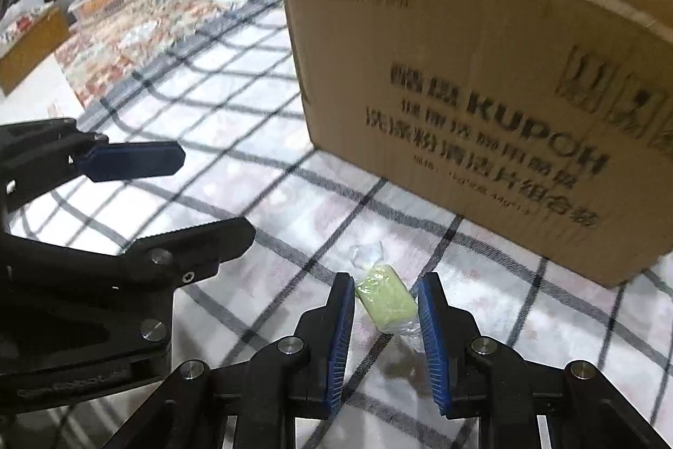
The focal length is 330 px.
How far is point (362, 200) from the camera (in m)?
0.214
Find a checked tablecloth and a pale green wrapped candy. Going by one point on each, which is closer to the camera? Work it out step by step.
Checked tablecloth: at (250, 165), depth: about 23.1 cm
Pale green wrapped candy: at (386, 299), depth: about 16.0 cm
Depths: 16.0 < 23.1
Answer: pale green wrapped candy
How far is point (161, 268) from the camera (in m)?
0.081
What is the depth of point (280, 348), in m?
0.076
